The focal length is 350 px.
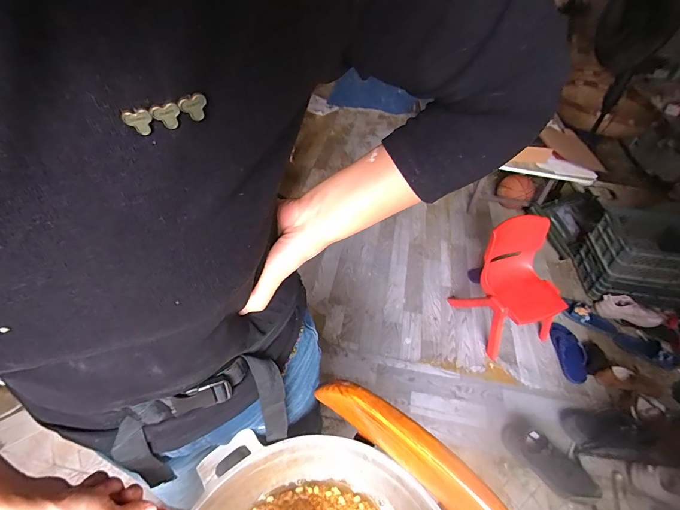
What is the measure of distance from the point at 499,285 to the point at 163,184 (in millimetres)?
1406

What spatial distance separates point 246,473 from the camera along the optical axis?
515 millimetres

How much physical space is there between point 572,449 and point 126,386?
1.493 metres

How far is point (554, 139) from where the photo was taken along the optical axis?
1910 mm

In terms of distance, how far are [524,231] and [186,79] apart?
155.7cm

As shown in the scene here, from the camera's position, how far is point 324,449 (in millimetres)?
544

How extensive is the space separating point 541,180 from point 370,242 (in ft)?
3.313

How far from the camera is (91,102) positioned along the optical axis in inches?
5.68

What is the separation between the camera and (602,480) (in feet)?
3.775

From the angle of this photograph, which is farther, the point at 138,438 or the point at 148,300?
the point at 138,438

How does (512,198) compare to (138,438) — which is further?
(512,198)

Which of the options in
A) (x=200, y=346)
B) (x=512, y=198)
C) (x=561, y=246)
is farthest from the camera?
(x=512, y=198)

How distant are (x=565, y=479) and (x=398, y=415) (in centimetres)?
103.3

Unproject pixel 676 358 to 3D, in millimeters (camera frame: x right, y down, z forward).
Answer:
(1363, 420, 1411)

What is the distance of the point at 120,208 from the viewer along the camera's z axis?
0.171 m

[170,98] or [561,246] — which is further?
[561,246]

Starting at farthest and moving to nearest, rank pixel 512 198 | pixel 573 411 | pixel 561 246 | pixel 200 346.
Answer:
pixel 512 198 → pixel 561 246 → pixel 573 411 → pixel 200 346

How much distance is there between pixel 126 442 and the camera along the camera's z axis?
0.339 meters

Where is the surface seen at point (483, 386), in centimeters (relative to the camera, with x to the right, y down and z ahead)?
(56.9, 51.9, 137.7)

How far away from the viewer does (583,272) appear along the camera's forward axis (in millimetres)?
1759

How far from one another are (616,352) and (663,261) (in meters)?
0.426

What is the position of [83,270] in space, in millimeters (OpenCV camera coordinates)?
(-132, 8, 179)

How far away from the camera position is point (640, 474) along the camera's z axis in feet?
3.699
